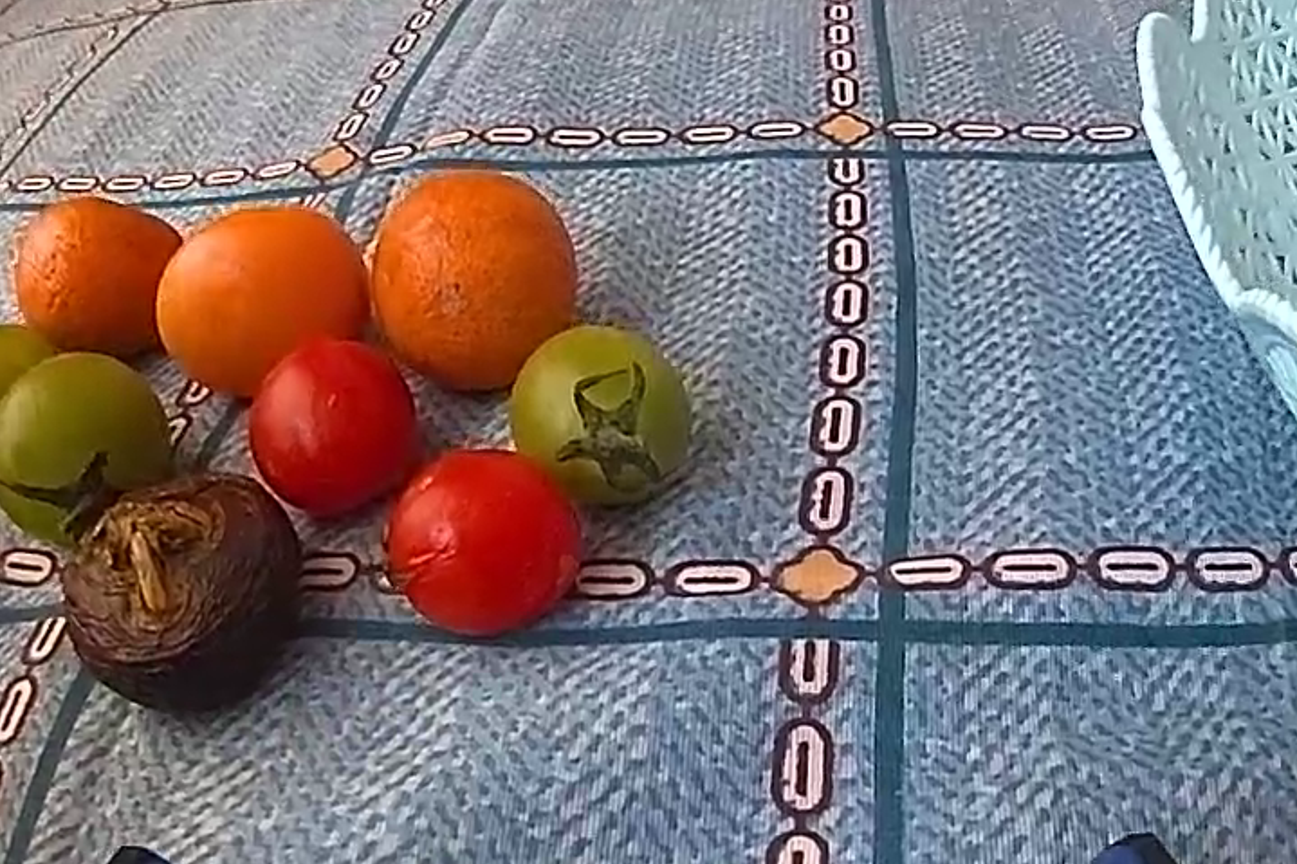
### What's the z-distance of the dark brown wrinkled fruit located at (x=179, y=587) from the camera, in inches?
6.1 in

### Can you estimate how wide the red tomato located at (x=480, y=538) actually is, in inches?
1.1 in

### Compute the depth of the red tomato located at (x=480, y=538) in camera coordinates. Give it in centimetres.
15.6 cm

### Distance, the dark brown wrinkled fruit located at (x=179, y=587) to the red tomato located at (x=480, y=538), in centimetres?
4.6 cm

